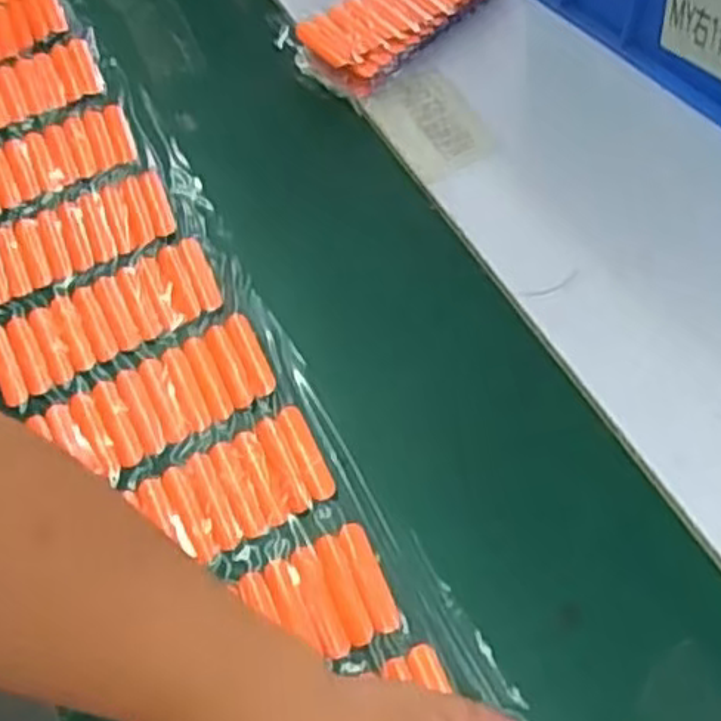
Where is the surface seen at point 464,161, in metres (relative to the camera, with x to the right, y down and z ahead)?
(0.077, -0.147, 0.656)

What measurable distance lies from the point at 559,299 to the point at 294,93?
0.284 metres

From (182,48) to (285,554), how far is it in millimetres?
452

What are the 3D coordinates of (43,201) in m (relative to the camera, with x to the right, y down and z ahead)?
(-0.236, -0.119, 0.673)

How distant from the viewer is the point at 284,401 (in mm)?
585

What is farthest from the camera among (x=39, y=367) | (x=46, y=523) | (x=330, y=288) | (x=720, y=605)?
(x=330, y=288)

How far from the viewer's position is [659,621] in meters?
0.500

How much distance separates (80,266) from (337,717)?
389 millimetres

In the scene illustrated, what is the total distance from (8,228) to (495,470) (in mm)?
390

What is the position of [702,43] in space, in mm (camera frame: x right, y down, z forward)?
(246, -228, 625)

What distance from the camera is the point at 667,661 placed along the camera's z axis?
49.2 centimetres

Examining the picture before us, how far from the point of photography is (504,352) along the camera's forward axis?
23.46 inches

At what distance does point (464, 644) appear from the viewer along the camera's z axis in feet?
1.660

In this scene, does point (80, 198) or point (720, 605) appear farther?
point (80, 198)

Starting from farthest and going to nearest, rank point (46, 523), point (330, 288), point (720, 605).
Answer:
point (330, 288) → point (720, 605) → point (46, 523)

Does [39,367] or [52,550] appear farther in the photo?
[39,367]

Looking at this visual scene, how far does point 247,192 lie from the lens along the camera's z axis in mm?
750

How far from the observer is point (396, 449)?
62.9cm

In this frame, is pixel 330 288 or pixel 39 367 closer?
pixel 39 367

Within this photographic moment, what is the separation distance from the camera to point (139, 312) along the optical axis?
616 millimetres

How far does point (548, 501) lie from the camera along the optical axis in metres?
0.547

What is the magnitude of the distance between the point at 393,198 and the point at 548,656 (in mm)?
337

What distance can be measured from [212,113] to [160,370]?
26.4 cm
